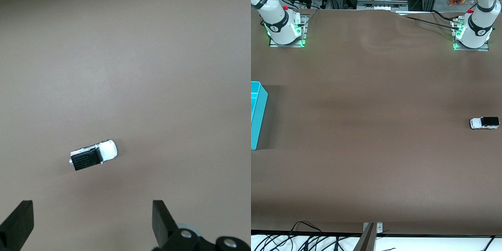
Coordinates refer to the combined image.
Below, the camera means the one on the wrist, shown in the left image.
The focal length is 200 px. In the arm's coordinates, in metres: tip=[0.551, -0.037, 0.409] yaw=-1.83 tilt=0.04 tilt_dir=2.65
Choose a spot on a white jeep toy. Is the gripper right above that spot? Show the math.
White jeep toy: at (93, 156)
Going straight down, the gripper lands at: (103, 131)
Error right in the image ~ -0.027 m
Error up in the image ~ -0.059 m
Image right, in the arm's axes = (cos(yaw), sin(yaw)) = (cos(-1.83), sin(-1.83)) = (-0.256, -0.967)
Image up, in the arm's axes = (-sin(yaw), cos(yaw)) = (0.967, -0.256)
Move = error right * image right + error up * image up = -0.027 * (-0.256, -0.967) + (-0.059) * (0.967, -0.256) = (-0.050, 0.041) m
New position = tip + move = (0.551, -0.037) + (-0.050, 0.041) = (0.501, 0.004) m
Length of the move = sqrt((-0.050)**2 + 0.041**2) = 0.065 m
Lined up (within 0.02 m)? 0.065 >= 0.02, so no
